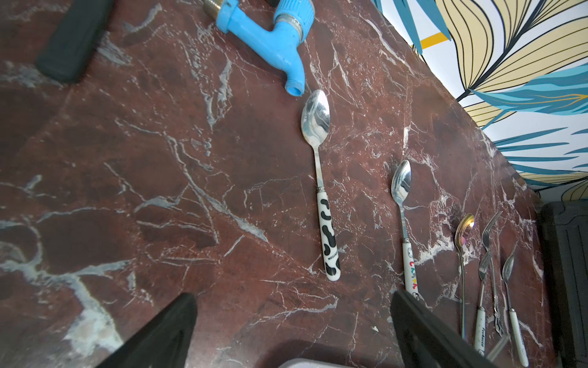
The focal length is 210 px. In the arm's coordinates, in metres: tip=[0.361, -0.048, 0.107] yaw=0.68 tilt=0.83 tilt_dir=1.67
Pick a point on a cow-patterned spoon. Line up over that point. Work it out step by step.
Cow-patterned spoon: at (315, 121)
Spot straight below the gripper: (238, 267)
Gap right in the picture ≈ 0.067 m
Gap up in the picture ≈ 0.129 m
Picture right, in the arm's axes = (cos(yaw), sin(yaw)) = (cos(0.68), sin(0.68)) = (0.778, 0.629)
Picture up, in the arm's axes = (-sin(yaw), cos(yaw)) = (-0.629, 0.778)
Move = gap right × picture right + gap up × picture up = 0.067 × (0.778, 0.629) + 0.129 × (-0.629, 0.778) = (-0.029, 0.143) m
New position = tip + move = (0.361, -0.048) + (-0.029, 0.143) = (0.332, 0.095) m
Length of the move = √((-0.029)² + 0.143²) = 0.146 m
Lined up before moving (within 0.02 m)? 0.146 ≥ 0.02, so no
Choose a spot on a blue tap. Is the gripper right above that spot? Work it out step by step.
Blue tap: at (274, 45)
Spot straight below the gripper: (238, 267)
Gap right in the picture ≈ 0.018 m
Gap up in the picture ≈ 0.189 m
Picture right, in the arm's axes = (cos(yaw), sin(yaw)) = (cos(0.68), sin(0.68)) = (0.778, 0.629)
Picture up, in the arm's axes = (-sin(yaw), cos(yaw)) = (-0.629, 0.778)
Move = gap right × picture right + gap up × picture up = 0.018 × (0.778, 0.629) + 0.189 × (-0.629, 0.778) = (-0.105, 0.158) m
New position = tip + move = (0.361, -0.048) + (-0.105, 0.158) = (0.256, 0.110) m
Length of the move = √((-0.105)² + 0.158²) = 0.190 m
Lined up (within 0.02 m)? 0.190 ≥ 0.02, so no
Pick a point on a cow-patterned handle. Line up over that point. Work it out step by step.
Cow-patterned handle: at (325, 223)
Spot straight below the gripper: (238, 267)
Gap right in the picture ≈ 0.082 m
Gap up in the picture ≈ 0.034 m
Picture right, in the arm's axes = (cos(yaw), sin(yaw)) = (cos(0.68), sin(0.68)) = (0.778, 0.629)
Picture up, in the arm's axes = (-sin(yaw), cos(yaw)) = (-0.629, 0.778)
Move = gap right × picture right + gap up × picture up = 0.082 × (0.778, 0.629) + 0.034 × (-0.629, 0.778) = (0.042, 0.078) m
New position = tip + move = (0.361, -0.048) + (0.042, 0.078) = (0.403, 0.030) m
Length of the move = √(0.042² + 0.078²) = 0.089 m
Lined up before moving (within 0.02 m)? 0.089 ≥ 0.02, so no
